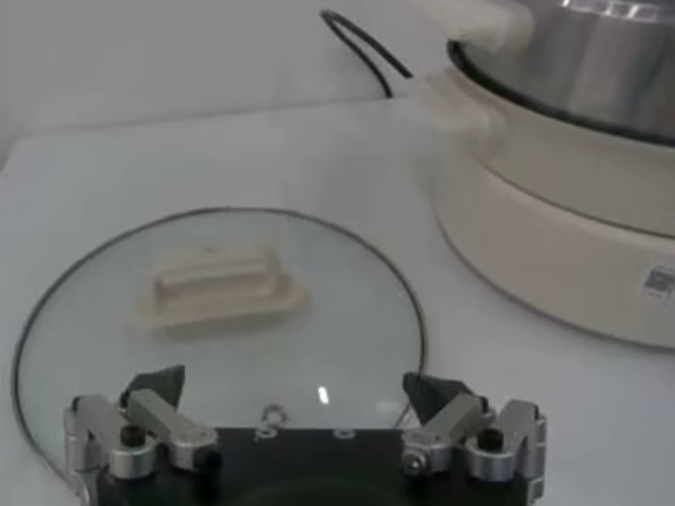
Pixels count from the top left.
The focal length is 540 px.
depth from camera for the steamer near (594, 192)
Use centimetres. About 34.2 centimetres.
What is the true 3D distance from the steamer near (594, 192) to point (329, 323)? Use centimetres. Close to 18.6 centimetres.
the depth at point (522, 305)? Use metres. Roughly 0.421 metres from the viewpoint.
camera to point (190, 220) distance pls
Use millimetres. About 471 millimetres from the camera.
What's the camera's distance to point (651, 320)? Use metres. The camera is 0.372 metres from point (651, 320).
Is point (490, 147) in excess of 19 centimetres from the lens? Yes.
